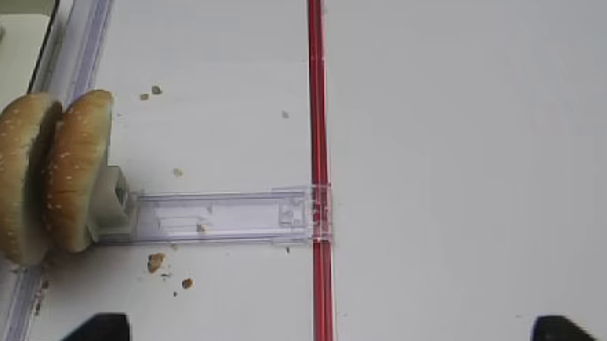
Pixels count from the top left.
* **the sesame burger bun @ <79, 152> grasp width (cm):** 2.5
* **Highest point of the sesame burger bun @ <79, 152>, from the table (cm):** 8.5
